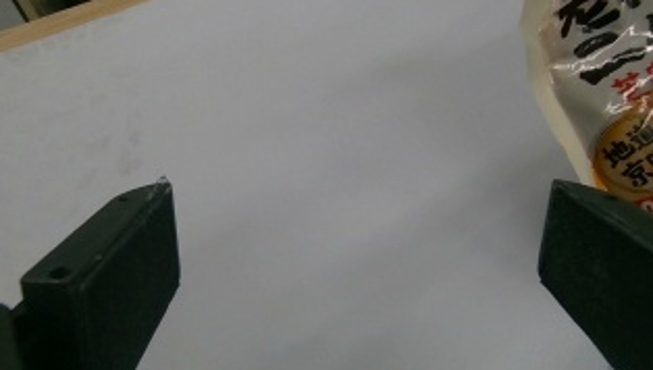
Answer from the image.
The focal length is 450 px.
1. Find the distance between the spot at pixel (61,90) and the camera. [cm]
28.3
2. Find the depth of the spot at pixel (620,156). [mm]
141
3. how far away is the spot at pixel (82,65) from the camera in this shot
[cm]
30.0
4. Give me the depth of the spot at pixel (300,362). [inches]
6.4
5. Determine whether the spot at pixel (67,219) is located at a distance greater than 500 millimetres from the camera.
Nope
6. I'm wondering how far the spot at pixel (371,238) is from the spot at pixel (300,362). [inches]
2.4
